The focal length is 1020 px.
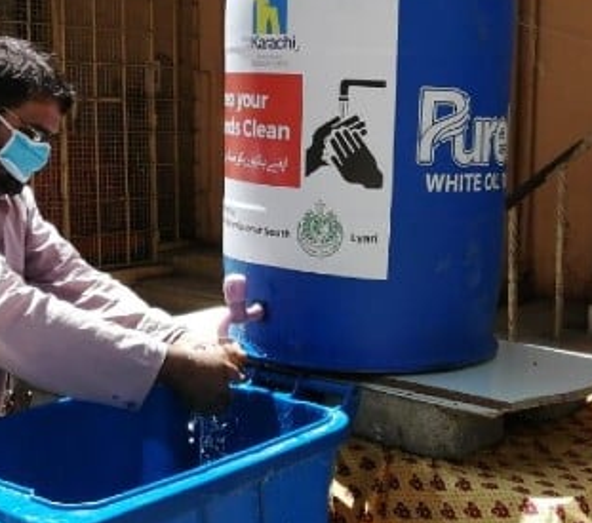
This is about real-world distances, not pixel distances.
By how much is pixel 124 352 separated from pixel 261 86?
1.81ft

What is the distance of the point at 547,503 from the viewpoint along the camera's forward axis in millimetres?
1724

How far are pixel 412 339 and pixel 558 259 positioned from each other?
2914 mm

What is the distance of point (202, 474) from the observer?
153 cm

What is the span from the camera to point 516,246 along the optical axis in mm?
4951

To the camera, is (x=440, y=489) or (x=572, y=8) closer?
(x=440, y=489)

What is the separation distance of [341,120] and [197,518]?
2.40ft

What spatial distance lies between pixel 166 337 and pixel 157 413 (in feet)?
0.54

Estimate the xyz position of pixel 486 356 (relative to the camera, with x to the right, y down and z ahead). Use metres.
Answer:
(0.38, 0.19, 2.08)

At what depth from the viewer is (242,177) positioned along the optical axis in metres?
1.98

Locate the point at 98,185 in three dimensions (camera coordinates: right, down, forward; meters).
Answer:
(-1.29, -0.50, 6.61)

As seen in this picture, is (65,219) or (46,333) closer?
(46,333)

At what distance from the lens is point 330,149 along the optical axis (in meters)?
1.83

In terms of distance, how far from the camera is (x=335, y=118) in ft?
5.97

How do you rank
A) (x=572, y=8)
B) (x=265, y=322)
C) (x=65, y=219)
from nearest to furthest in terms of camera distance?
(x=265, y=322) < (x=572, y=8) < (x=65, y=219)

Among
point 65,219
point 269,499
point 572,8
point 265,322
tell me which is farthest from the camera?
point 65,219

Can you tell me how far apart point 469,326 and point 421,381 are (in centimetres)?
16

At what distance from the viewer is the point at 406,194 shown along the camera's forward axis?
1.83 meters

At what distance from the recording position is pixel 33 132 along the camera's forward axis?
2056 millimetres

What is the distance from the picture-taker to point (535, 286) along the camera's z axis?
5.63 metres

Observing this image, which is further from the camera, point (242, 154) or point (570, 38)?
point (570, 38)

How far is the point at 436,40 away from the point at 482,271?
1.49 feet

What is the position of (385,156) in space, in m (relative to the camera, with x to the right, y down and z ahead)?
(0.16, -0.18, 1.81)
